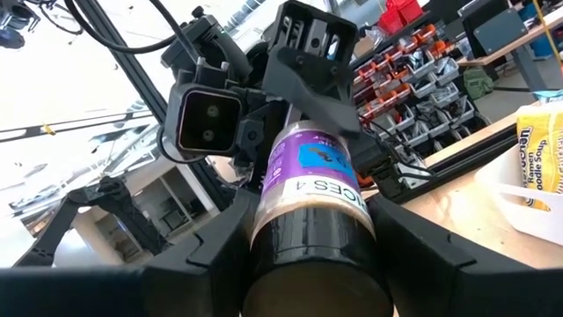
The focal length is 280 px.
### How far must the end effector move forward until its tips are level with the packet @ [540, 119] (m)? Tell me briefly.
To be level with the packet @ [540, 119], the gripper must still advance 0.245 m.

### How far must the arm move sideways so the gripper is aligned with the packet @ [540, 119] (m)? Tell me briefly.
Measured left/right from the fingertips, the packet @ [540, 119] sits 0.304 m to the right.

